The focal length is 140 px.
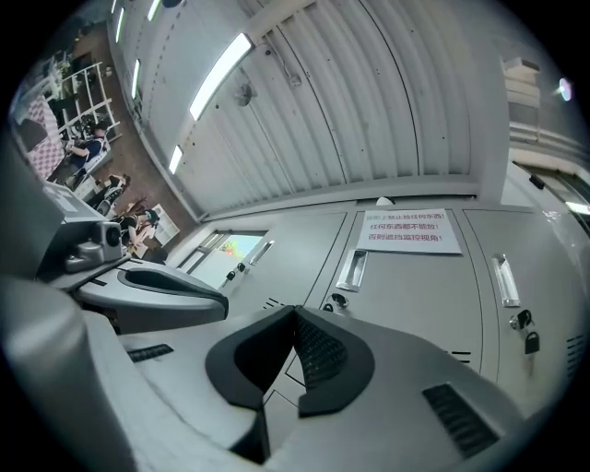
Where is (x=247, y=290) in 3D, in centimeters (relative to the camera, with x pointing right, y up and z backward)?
(-12.1, -13.9, -32.7)

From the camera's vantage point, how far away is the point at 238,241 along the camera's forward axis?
100.85 inches

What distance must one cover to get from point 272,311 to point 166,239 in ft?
15.467

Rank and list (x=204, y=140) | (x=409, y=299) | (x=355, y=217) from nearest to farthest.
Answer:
(x=409, y=299), (x=355, y=217), (x=204, y=140)

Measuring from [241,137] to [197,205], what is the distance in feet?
10.607

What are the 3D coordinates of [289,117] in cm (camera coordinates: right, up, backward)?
(-5.5, 119.4, -115.1)

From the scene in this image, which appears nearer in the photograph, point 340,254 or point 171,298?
point 171,298

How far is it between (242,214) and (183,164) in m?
2.252

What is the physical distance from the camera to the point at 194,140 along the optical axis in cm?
195.4

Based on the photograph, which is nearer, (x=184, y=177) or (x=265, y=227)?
(x=265, y=227)

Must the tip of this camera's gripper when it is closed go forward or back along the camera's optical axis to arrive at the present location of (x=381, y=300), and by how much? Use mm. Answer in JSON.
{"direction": "forward", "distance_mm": 79}

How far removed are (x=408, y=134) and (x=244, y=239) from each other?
2.698 m

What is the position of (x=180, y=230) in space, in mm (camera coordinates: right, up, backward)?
(-3414, 175, -3432)

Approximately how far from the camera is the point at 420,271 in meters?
0.183

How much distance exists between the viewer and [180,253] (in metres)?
2.815

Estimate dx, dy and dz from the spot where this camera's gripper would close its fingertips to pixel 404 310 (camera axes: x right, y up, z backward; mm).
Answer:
(165, -55, -50)

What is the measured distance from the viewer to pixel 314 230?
1.344 feet

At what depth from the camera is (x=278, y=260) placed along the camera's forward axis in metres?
0.370

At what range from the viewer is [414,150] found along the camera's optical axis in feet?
2.767

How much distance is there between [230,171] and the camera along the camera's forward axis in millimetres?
2129

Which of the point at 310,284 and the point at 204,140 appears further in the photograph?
the point at 204,140

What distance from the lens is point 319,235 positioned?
1.243 ft

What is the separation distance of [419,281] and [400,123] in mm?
1308

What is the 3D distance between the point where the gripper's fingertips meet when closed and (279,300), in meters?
0.181

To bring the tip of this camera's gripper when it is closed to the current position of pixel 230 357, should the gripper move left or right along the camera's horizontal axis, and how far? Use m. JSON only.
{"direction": "left", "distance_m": 0.020}

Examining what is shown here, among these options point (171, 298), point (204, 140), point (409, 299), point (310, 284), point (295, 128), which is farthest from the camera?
point (204, 140)

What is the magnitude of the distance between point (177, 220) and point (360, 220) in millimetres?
4760
